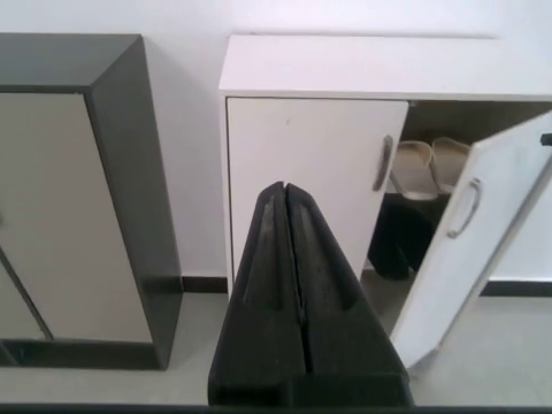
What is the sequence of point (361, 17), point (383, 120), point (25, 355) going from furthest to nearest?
point (25, 355) → point (361, 17) → point (383, 120)

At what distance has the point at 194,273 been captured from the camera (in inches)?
42.75

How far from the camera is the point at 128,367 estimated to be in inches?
36.19

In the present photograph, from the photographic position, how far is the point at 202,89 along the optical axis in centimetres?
75.4

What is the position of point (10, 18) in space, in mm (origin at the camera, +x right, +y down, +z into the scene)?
(-489, -347, 662)

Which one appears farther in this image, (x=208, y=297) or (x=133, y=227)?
(x=208, y=297)

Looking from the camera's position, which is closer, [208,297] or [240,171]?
[240,171]

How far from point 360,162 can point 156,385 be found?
2.411ft

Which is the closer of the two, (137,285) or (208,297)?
(137,285)

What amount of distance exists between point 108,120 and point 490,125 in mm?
669

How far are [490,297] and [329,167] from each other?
865 mm

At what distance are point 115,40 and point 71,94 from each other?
0.206 metres

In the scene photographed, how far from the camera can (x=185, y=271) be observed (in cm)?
108.1

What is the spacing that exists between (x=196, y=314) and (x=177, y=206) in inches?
13.40

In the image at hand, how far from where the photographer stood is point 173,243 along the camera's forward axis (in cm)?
96.6

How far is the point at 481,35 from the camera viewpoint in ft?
2.348

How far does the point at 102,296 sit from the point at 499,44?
0.889 meters

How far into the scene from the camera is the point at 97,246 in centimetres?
65.3

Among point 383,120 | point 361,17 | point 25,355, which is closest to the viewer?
point 383,120

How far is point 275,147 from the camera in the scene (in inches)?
21.35

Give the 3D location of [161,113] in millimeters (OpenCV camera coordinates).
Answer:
(-242, -197, 779)

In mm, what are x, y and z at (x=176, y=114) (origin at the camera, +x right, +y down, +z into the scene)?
(-211, -195, 782)

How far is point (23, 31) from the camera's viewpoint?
26.44 inches
